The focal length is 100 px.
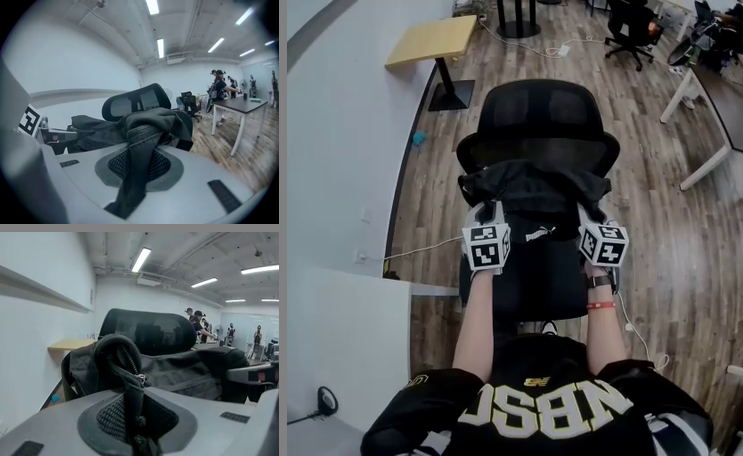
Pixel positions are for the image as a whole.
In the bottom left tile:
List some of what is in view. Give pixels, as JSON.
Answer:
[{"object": "zipper", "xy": [132, 362]}]

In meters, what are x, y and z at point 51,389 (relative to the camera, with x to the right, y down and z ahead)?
(-1.270, 0.693, 1.004)

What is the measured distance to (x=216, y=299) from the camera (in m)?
4.598

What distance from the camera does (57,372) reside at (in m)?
1.228

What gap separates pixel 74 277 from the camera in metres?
1.387

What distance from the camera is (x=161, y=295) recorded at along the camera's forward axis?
4.217m

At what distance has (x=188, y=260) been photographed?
101.06 inches

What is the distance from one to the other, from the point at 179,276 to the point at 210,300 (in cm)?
227.1

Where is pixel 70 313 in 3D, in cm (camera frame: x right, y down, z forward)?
(-144.8, -64.7, 167.2)

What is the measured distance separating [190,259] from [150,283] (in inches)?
72.42

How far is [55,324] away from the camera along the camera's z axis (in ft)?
3.837

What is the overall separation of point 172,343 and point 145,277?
386.3cm

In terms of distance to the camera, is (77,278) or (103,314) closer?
(77,278)

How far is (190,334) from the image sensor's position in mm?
340

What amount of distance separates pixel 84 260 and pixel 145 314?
2.655m

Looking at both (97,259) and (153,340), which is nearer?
(153,340)

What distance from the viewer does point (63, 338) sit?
1485mm

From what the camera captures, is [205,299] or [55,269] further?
[205,299]
